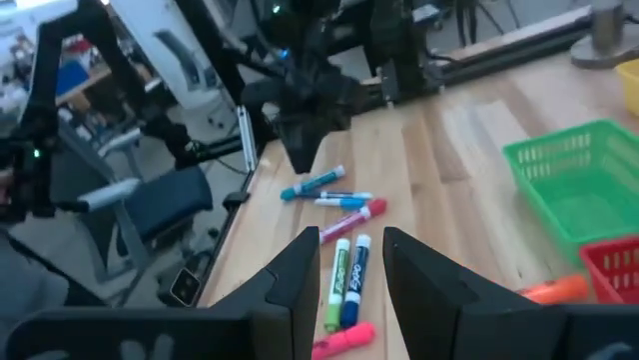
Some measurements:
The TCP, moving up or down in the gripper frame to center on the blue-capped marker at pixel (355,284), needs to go 18.1 cm down.
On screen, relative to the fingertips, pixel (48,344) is lower.
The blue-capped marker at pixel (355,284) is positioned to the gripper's right.
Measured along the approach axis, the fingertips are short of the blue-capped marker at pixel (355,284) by 20.6 cm.
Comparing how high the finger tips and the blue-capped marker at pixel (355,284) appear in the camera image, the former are higher.
